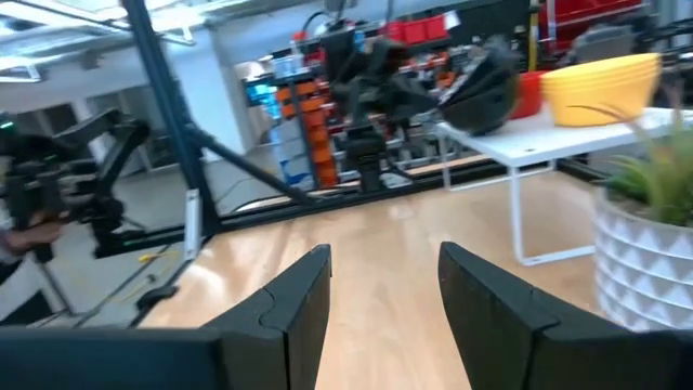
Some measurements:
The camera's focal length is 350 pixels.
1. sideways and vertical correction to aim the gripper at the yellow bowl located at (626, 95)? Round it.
30 cm to the right / 3 cm up
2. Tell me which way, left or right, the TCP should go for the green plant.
right
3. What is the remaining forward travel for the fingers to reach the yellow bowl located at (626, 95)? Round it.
31 cm
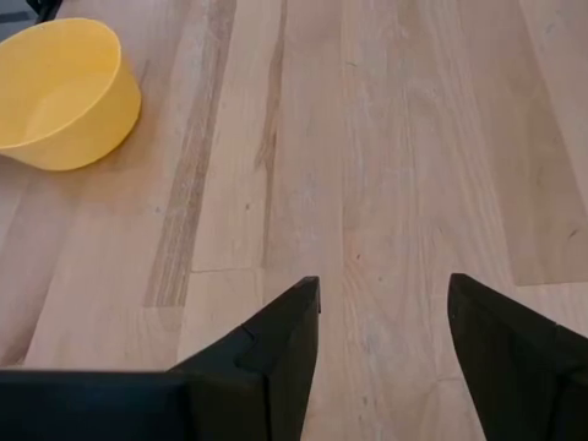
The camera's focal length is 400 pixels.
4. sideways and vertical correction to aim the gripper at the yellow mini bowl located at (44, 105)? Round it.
25 cm to the left / 3 cm up
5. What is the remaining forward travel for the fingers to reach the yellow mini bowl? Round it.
23 cm
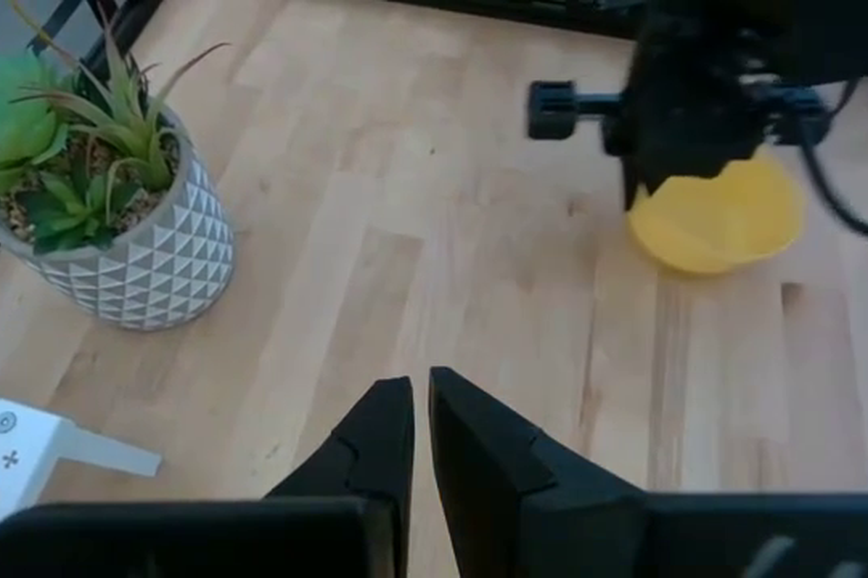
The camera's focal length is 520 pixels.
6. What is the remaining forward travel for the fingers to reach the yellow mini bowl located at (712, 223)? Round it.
32 cm
